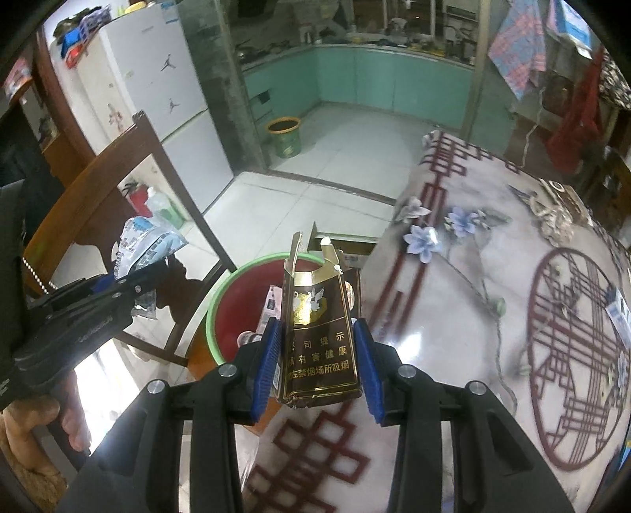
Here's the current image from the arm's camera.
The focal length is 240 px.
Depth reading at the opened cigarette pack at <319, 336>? 12.0 centimetres.
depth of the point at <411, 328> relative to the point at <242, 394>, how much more 19.6 centimetres.
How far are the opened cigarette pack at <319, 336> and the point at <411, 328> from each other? 18.7 centimetres.
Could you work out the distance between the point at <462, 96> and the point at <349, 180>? 150.4 centimetres.
